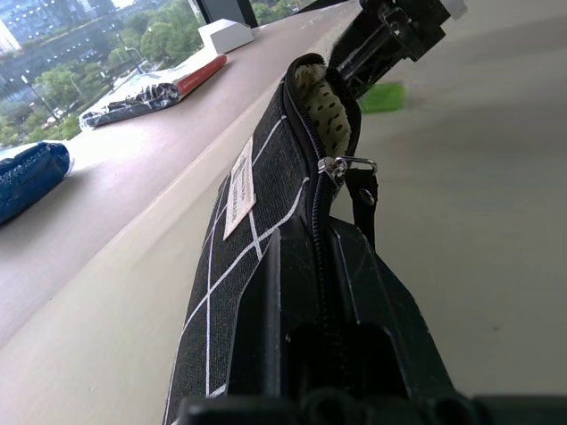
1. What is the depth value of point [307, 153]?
Around 11.5 cm.
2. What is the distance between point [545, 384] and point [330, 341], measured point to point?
I'd say 8.0 cm.
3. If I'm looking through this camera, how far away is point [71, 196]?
Around 33.3 cm.
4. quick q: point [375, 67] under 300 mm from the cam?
yes
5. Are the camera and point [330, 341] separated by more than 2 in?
yes
